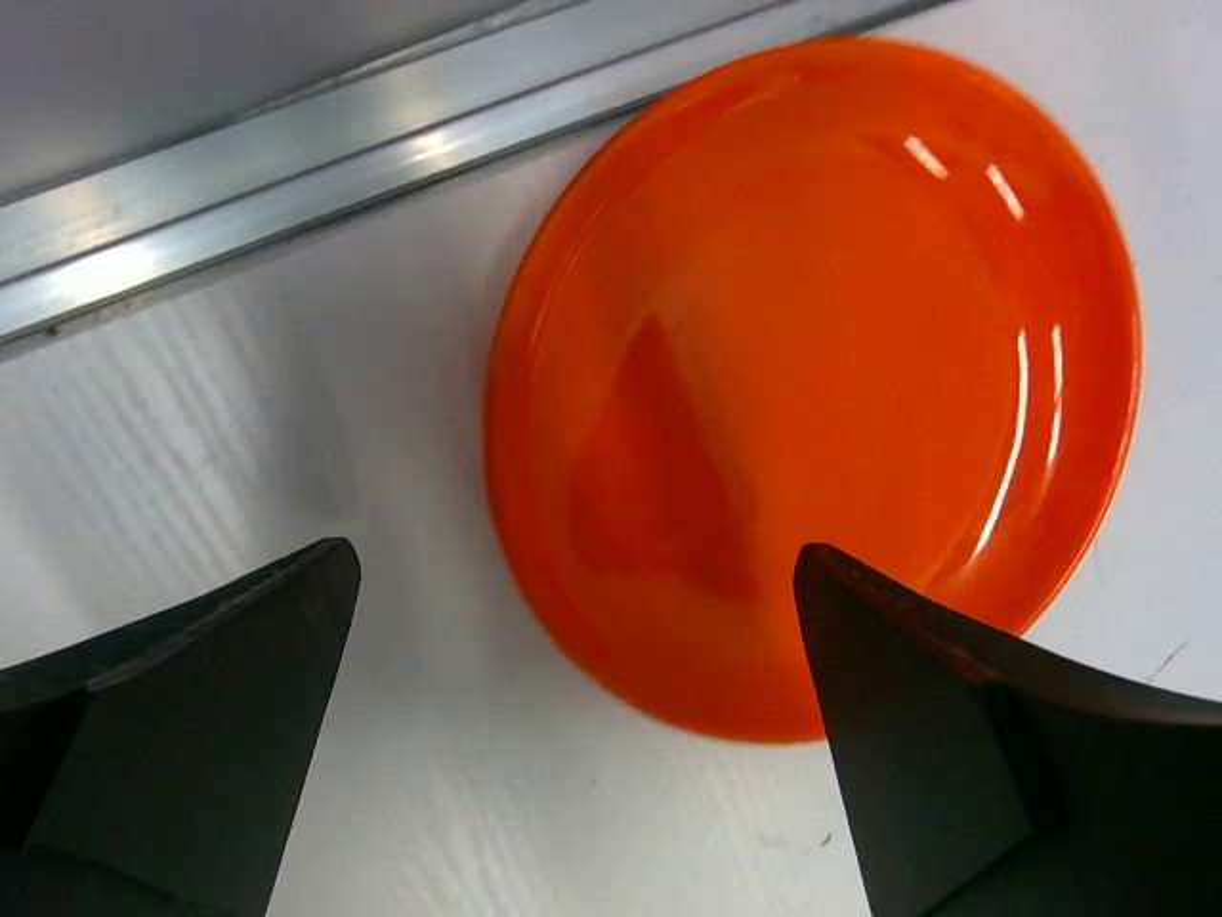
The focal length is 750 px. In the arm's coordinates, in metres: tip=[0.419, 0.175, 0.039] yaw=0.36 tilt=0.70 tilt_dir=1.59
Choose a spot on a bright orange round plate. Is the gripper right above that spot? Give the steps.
Bright orange round plate: pixel (825, 306)
Spot straight below the gripper: (563, 538)
Gap right in the image ≈ 0.060 m
Gap up in the image ≈ 0.049 m
Image right, in the arm's axes = (cos(yaw), sin(yaw)) = (cos(0.36), sin(0.36)) = (0.936, 0.352)
Image up, in the arm's axes = (-sin(yaw), cos(yaw)) = (-0.352, 0.936)
Move = gap right × image right + gap up × image up = 0.060 × (0.936, 0.352) + 0.049 × (-0.352, 0.936) = (0.039, 0.067) m
New position = tip + move = (0.419, 0.175) + (0.039, 0.067) = (0.458, 0.242) m
Distance to move = √(0.039² + 0.067²) = 0.078 m
Lined up (within 0.02 m)? 0.078 ≥ 0.02, so no
